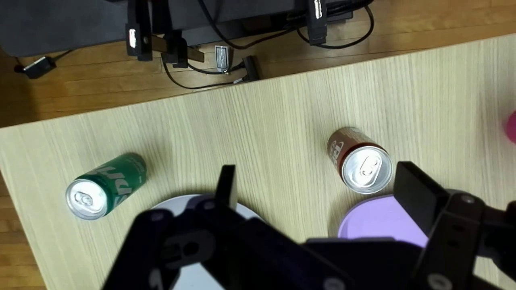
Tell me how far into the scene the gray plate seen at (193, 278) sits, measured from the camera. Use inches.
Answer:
The gray plate seen at (193, 278) sits about 19.0 inches away.
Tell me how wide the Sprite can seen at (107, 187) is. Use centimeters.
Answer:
Approximately 5.6 centimeters.
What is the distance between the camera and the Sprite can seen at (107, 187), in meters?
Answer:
It's about 0.357 meters away.
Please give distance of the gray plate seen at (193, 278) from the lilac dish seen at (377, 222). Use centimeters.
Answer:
~30.4 centimeters
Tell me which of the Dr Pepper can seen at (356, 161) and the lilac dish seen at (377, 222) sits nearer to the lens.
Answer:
Looks like the Dr Pepper can.
